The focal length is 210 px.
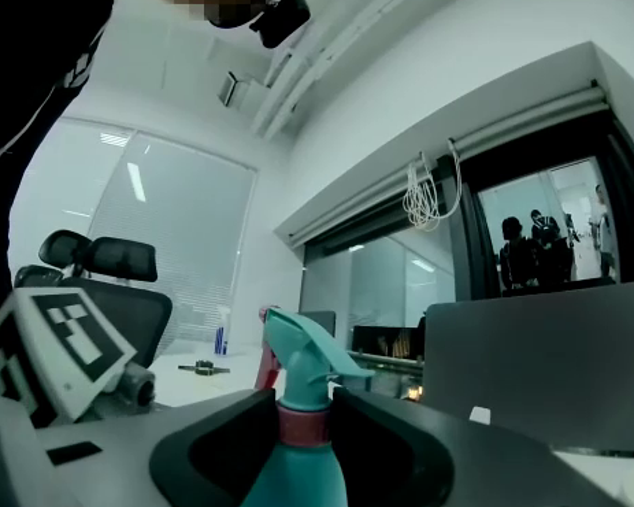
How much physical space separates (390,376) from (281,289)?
1.131m

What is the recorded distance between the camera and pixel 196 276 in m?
1.431

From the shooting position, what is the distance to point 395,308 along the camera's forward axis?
53.77 inches

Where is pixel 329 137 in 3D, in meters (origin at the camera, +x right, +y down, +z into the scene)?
(0.094, -0.836, 1.438)

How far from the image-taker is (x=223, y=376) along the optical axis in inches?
21.72

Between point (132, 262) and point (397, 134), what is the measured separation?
1288 mm

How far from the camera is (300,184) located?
1.614 meters

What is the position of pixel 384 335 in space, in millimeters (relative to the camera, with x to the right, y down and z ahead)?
(511, 597, 1437)

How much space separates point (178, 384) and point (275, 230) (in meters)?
1.522

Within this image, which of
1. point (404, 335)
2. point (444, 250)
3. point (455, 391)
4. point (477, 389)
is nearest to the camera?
point (477, 389)

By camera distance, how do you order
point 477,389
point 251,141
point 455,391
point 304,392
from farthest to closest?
point 251,141 → point 455,391 → point 477,389 → point 304,392

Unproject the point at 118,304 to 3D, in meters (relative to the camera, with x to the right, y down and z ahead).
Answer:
(-0.818, 0.180, 0.625)

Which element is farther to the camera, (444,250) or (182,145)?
(182,145)

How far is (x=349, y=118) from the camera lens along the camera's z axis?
1.275 meters

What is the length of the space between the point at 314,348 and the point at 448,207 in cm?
95.4

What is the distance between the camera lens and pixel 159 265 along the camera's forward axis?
1294mm

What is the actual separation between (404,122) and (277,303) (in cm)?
152.6

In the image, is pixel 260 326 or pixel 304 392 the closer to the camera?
pixel 304 392

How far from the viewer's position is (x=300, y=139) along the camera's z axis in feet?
6.579

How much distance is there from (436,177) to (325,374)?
112.0cm

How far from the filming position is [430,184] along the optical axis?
903 mm

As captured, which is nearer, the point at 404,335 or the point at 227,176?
the point at 404,335

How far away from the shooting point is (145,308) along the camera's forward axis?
0.688 m
